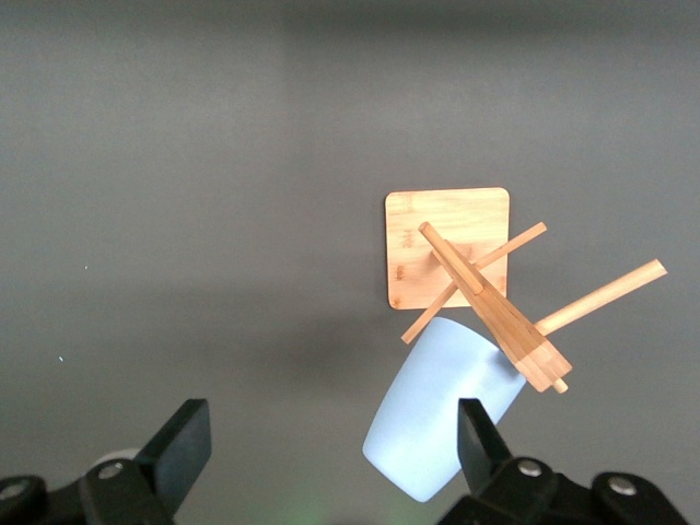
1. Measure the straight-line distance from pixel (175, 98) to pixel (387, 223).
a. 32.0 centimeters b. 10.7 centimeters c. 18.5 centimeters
a
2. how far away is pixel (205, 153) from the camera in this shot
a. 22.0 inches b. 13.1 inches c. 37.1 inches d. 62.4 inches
a
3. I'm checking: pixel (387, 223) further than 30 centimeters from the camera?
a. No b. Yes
b
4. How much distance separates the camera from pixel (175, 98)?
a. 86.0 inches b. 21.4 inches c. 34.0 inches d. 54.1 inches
b
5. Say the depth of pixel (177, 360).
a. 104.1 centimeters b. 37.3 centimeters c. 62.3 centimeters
c
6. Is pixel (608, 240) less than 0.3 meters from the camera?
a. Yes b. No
b
